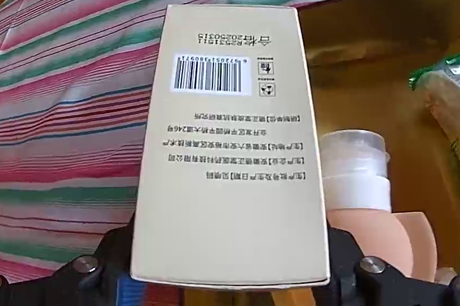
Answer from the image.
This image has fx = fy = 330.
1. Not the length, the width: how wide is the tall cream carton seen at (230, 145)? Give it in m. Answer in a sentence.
The width across the tall cream carton seen at (230, 145) works out to 0.051 metres.
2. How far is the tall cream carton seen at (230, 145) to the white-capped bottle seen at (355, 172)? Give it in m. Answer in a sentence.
The distance separating the tall cream carton seen at (230, 145) and the white-capped bottle seen at (355, 172) is roughly 0.059 metres.
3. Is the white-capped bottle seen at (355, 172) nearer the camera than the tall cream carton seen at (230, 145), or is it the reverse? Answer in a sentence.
Of the white-capped bottle seen at (355, 172) and the tall cream carton seen at (230, 145), nearest the camera position is the tall cream carton.
